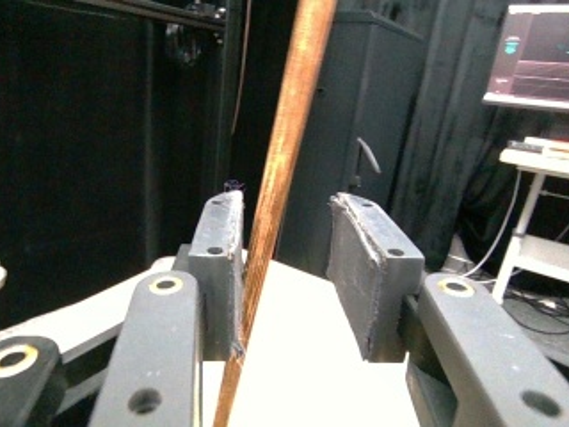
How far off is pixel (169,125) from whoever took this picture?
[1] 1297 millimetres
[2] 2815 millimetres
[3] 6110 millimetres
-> 1
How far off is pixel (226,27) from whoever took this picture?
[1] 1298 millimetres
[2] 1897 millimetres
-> 1
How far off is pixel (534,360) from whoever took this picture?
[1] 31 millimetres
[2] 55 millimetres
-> 2
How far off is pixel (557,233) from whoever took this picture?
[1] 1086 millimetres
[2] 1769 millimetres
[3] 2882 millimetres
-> 2
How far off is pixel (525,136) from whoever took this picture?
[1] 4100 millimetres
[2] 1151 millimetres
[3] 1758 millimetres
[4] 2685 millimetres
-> 3
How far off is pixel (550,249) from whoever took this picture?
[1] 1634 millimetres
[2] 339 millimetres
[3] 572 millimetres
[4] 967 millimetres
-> 1
